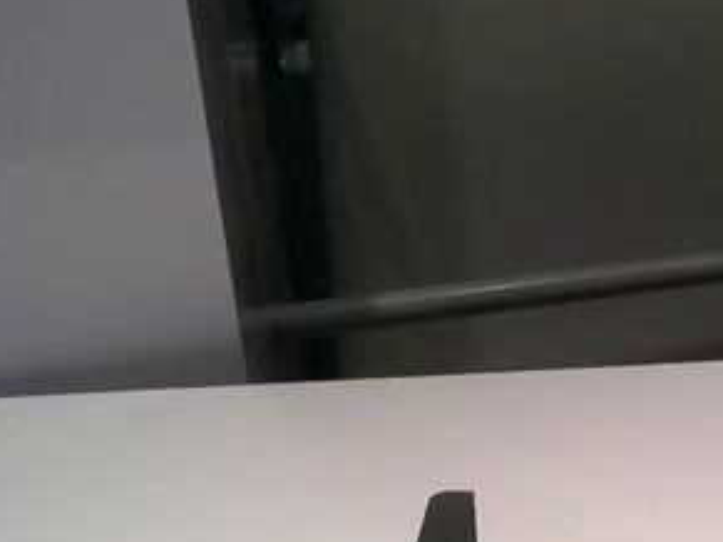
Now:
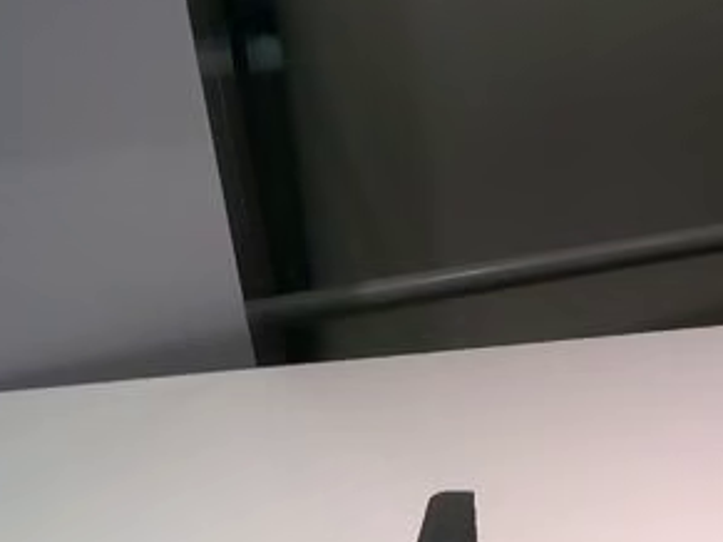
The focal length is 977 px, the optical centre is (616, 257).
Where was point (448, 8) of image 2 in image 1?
[484, 8]
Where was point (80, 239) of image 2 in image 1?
[60, 237]
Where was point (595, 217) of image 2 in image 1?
[632, 235]
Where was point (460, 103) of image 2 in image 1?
[494, 109]
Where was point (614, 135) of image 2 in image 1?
[656, 149]
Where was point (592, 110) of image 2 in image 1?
[633, 121]
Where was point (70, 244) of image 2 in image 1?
[49, 242]
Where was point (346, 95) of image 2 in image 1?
[373, 97]
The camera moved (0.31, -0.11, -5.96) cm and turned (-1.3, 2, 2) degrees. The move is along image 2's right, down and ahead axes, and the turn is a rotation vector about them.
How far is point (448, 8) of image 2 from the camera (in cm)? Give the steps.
Match in image 1: (484, 8)
Lens distortion: small
Corrected for the turn = (484, 8) rotated by (1.3, -2, -2) degrees = (439, -12)
Disparity in y = -12 − 8 = -20 px
Pixels from centre = -12 − 257 = -269 px
Depth = (focal length × move down − pixels from centre × move ahead) ÷ disparity = (977 × (-0.11) − (-269) × (-5.96)) ÷ (-20) = (-107.47 − 1603.24) ÷ (-20) = -1710.71 ÷ (-20) = 85.5 cm
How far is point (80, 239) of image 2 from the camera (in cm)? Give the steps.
Match in image 1: (60, 237)
Lens distortion: small
Corrected for the turn = (60, 237) rotated by (1.3, -2, -2) degrees = (13, 235)
Disparity in x = 13 − 80 = -67 px
Pixels from centre = 13 − 616 = -603 px
Depth = (focal length × move right − pixels from centre × move ahead) ÷ disparity = (977 × 0.31 − (-603) × (-5.96)) ÷ (-67) = (302.87 − 3593.88) ÷ (-67) = -3291.01 ÷ (-67) = 49.1 cm
